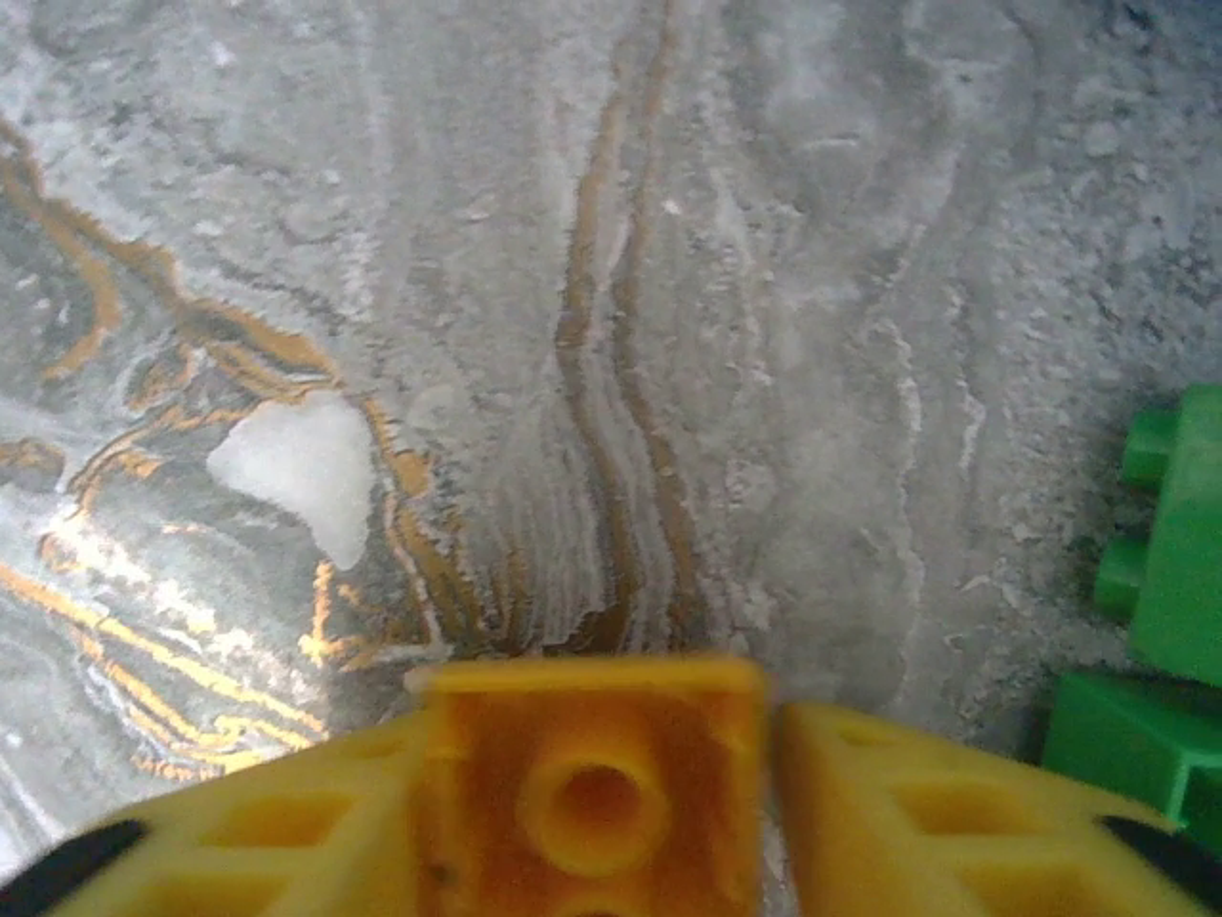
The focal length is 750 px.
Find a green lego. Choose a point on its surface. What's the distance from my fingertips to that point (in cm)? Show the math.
Where the fingertips would meet: pixel (622, 741), depth ≈ 9.3 cm
Green lego: pixel (1159, 583), depth ≈ 8.1 cm
Ahead = object depth - fingertip depth = 8.1 - 9.3 = -1.2 cm
Right of the fingertips ≈ 5.9 cm
Down from the fingertips ≈ -2.2 cm
Total distance = √(ahead² + right² + down²) = √((-1.2)² + 5.9² + (-2.2)²) = 6.4 cm
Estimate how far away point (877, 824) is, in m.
0.062
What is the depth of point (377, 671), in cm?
9.3
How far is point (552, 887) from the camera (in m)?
0.075
